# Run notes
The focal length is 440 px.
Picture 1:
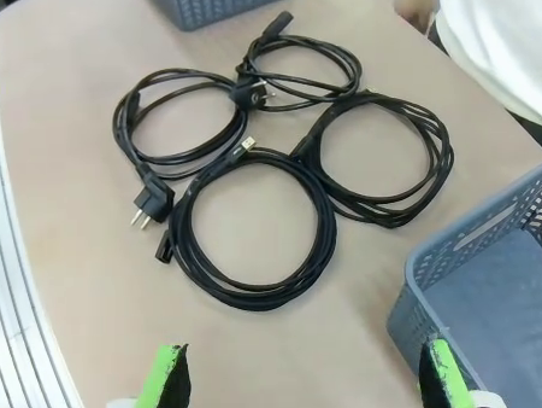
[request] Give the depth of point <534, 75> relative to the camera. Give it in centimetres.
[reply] ~45.6 cm
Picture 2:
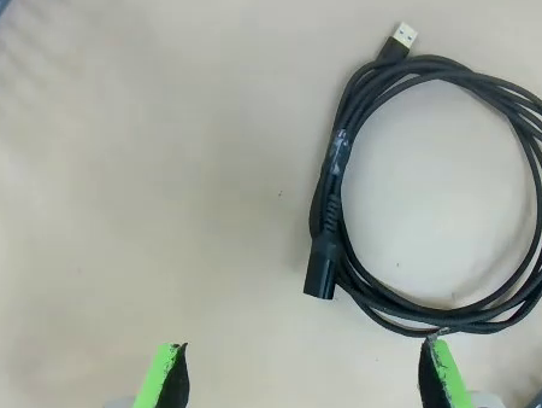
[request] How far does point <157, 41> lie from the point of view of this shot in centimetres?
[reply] ~24.3 cm
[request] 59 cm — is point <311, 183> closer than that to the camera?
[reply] Yes
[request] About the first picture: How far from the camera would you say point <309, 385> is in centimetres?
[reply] ~36.1 cm
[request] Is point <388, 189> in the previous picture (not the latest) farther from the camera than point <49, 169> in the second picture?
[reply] Yes
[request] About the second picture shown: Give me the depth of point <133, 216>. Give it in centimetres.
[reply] ~25.4 cm
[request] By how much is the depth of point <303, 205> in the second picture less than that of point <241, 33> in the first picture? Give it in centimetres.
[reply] 35.1 cm
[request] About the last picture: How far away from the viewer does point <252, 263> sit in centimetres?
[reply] ~25.5 cm
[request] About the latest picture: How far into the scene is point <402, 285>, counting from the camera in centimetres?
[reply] ~25.4 cm
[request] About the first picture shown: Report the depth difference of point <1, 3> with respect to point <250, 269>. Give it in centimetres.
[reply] ~122.1 cm
